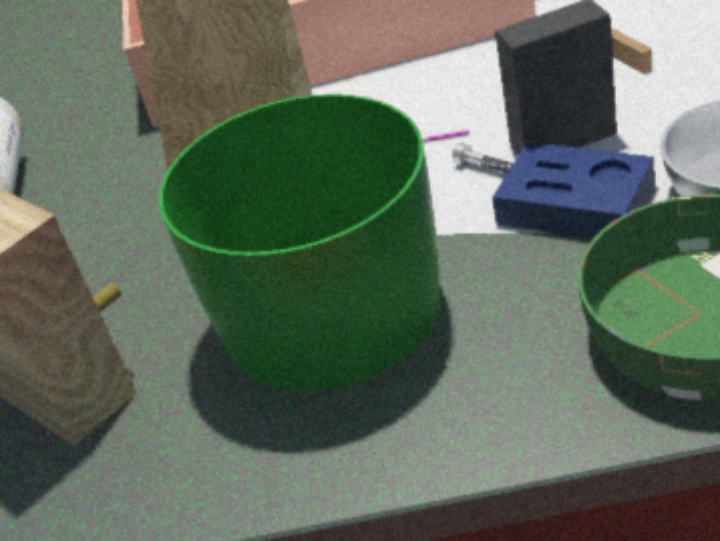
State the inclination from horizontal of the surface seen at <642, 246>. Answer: 74 degrees
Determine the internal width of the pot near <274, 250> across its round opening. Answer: 0.146 meters
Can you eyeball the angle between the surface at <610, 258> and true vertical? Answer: 11 degrees
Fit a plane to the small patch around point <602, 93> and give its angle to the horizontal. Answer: 90 degrees
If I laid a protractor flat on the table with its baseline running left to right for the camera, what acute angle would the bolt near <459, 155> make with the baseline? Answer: 40 degrees
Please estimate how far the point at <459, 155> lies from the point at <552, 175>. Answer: 0.080 meters
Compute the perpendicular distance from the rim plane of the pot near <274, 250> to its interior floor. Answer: 0.105 meters
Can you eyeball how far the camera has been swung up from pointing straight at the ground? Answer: 52 degrees
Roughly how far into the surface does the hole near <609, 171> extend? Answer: 0.006 meters
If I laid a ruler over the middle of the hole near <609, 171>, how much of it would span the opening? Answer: 0.025 meters
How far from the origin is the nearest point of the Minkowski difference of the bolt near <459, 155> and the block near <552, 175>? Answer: 0.007 meters
